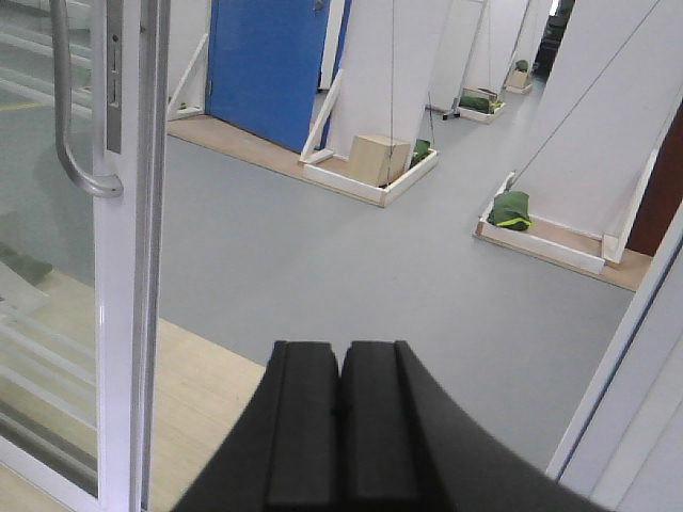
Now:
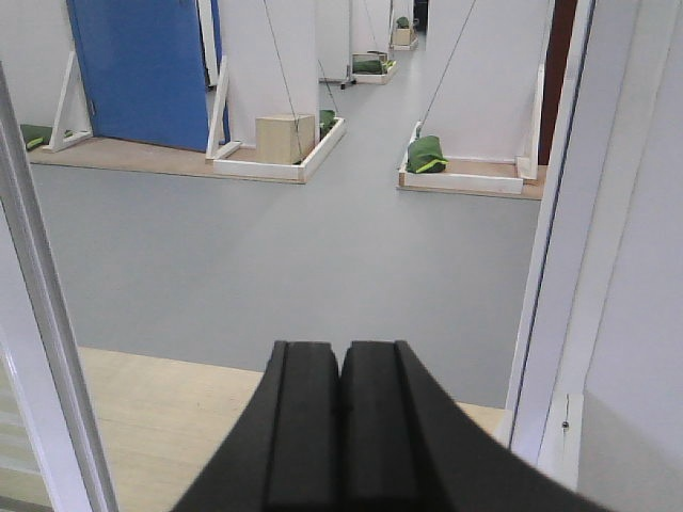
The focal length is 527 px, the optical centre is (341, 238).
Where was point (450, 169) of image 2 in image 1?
[532, 230]
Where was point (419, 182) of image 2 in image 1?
[497, 236]
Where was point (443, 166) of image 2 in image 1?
[525, 227]
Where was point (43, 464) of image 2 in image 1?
[101, 423]
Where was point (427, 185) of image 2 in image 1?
[504, 240]
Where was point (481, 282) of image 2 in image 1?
[535, 355]
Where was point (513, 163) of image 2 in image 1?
[599, 240]
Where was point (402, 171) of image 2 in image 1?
[483, 220]
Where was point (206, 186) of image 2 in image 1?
[292, 186]
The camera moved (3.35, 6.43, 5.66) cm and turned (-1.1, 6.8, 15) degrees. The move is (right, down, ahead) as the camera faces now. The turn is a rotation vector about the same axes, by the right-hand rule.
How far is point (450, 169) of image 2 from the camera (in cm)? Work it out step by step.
Same point in image 1: (532, 230)
Lens distortion: small
Corrected for the turn = (532, 230) rotated by (1.1, -6.8, -15) degrees = (455, 181)
Disparity in y = 181 - 169 = 12 px
Pixels from centre = 181 - 238 = -57 px
Depth = (focal length * move down - pixels from centre * move ahead) / disparity = (527 * 6.43 - (-57) * 5.66) / 12 = (3388.61 - (-322.62)) / 12 = 3711.23 / 12 = 309.3 cm
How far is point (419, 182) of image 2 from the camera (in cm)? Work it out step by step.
Same point in image 1: (497, 236)
Lens distortion: small
Corrected for the turn = (497, 236) rotated by (1.1, -6.8, -15) degrees = (425, 195)
Disparity in y = 195 - 182 = 13 px
Pixels from centre = 195 - 238 = -43 px
Depth = (focal length * move down - pixels from centre * move ahead) / disparity = (527 * 6.43 - (-43) * 5.66) / 13 = (3388.61 - (-243.38)) / 13 = 3631.99 / 13 = 279.4 cm
